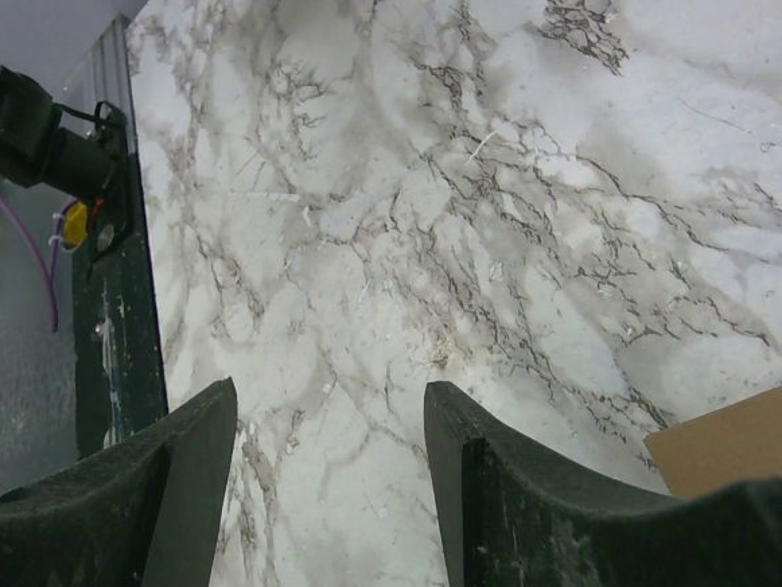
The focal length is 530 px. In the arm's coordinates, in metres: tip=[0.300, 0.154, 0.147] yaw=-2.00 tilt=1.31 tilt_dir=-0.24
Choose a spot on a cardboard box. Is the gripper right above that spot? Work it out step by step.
Cardboard box: pixel (730, 444)
Where the gripper would land: (502, 443)
Error right in the picture ≈ 0.089 m
Error up in the picture ≈ -0.013 m
Picture right, in the arm's axes = (cos(yaw), sin(yaw)) = (cos(-2.00), sin(-2.00)) = (-0.416, -0.909)
Picture up, in the arm's axes = (-sin(yaw), cos(yaw)) = (0.909, -0.416)
Move = error right · picture right + error up · picture up = 0.089 · (-0.416, -0.909) + (-0.013) · (0.909, -0.416) = (-0.049, -0.075) m
Goal = tip + move = (0.300, 0.154) + (-0.049, -0.075) = (0.251, 0.079) m
Length of the move = √((-0.049)² + (-0.075)²) = 0.090 m
Lined up (within 0.02 m)? 0.090 ≥ 0.02, so no
